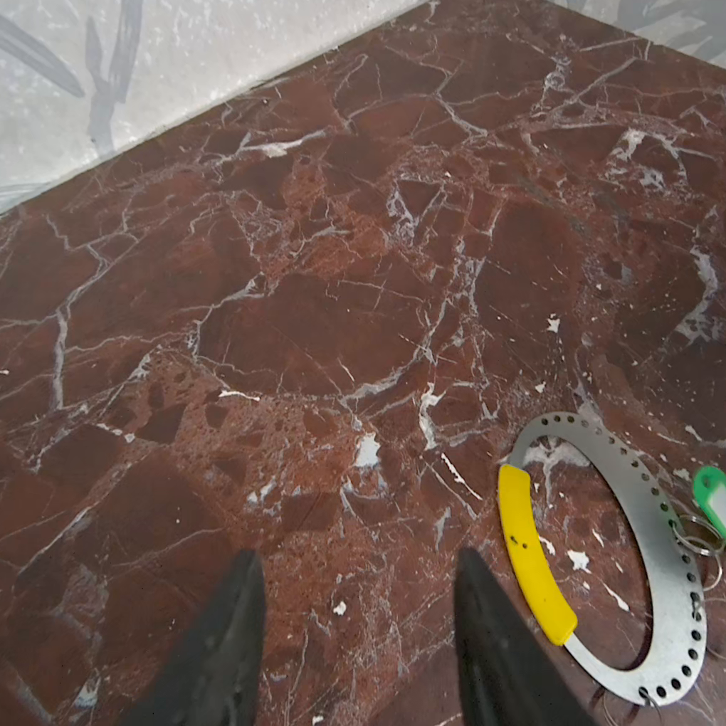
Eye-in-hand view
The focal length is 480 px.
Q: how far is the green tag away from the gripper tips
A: That's about 24.5cm.
